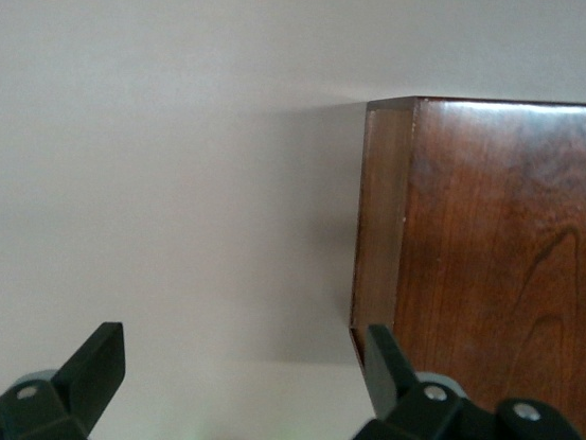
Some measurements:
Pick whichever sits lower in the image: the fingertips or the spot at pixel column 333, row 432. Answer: the spot at pixel column 333, row 432
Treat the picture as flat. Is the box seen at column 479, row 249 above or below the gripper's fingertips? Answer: above
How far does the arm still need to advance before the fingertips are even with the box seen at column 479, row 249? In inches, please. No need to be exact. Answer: 9 inches
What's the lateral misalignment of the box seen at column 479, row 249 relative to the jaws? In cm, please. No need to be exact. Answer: right by 21 centimetres
